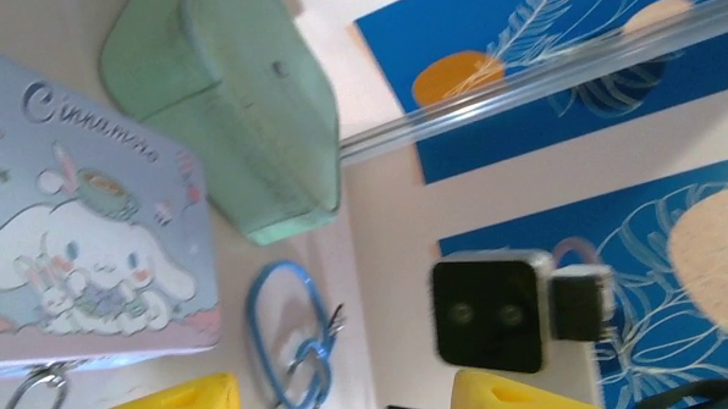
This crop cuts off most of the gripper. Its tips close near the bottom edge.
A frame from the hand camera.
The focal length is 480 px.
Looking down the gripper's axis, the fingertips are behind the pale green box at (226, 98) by 29.8 centimeters.
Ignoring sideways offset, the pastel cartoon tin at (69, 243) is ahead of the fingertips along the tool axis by 11.2 centimeters.
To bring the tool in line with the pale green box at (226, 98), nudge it left.
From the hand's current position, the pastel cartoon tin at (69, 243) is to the left.
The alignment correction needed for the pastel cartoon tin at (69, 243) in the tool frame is 11.9 centimeters left and 2.8 centimeters down.
